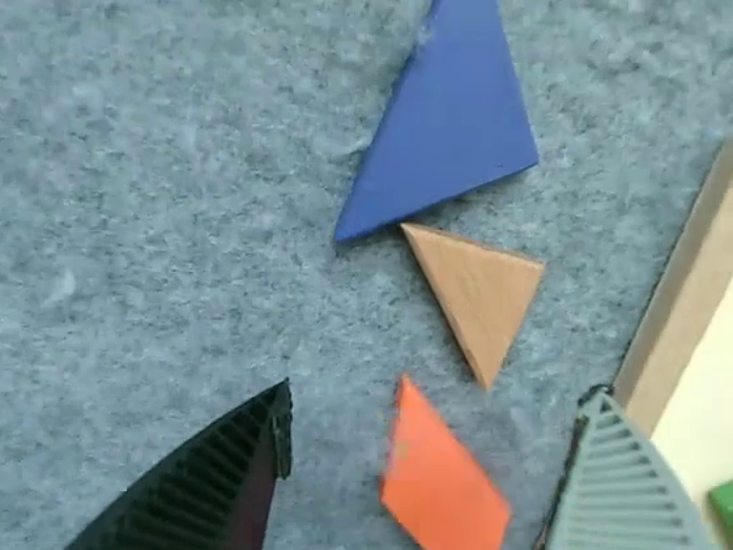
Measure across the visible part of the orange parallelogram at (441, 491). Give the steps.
True span ~ 2.6 cm
Opposite edges: (400, 524), (478, 462)
Apparent span = sqrt((478 - 400)**2 + (524 - 462)**2) = 100 px
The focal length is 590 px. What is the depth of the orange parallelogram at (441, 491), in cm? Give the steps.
Depth = focal length * true span / apparent span = 590 * 2.6 / 100 = 15.3 cm
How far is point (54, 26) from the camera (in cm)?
12.7
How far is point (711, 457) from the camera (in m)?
0.16
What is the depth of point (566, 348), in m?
0.15
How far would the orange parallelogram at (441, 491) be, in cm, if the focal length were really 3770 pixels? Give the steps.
Depth = focal length * true span / apparent span = 3770 * 2.6 / 100 = 98.0 cm
